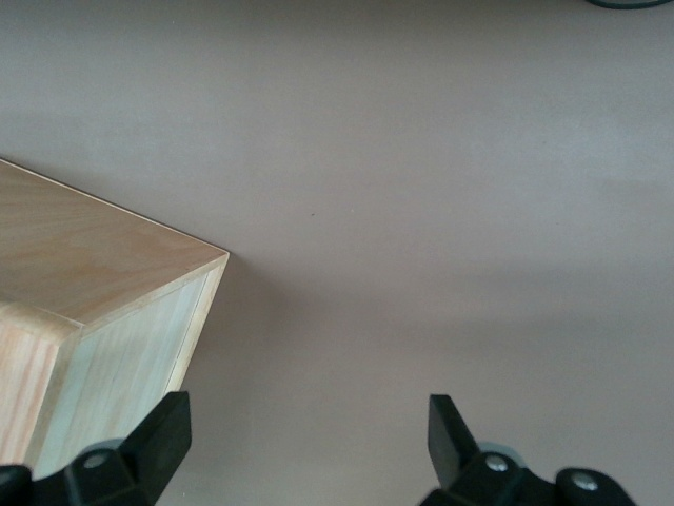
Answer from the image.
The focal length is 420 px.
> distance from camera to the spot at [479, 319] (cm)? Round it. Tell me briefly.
Somewhere near 58 cm.
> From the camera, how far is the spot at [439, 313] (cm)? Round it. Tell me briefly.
58 cm.
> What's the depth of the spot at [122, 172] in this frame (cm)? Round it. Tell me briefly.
Approximately 55 cm.
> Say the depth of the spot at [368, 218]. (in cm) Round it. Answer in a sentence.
I'd say 56 cm.
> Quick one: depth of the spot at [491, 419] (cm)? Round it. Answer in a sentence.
It's 61 cm away.
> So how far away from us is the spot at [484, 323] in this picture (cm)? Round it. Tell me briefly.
Roughly 58 cm from the viewpoint.
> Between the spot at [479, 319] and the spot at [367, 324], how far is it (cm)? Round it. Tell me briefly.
approx 16 cm
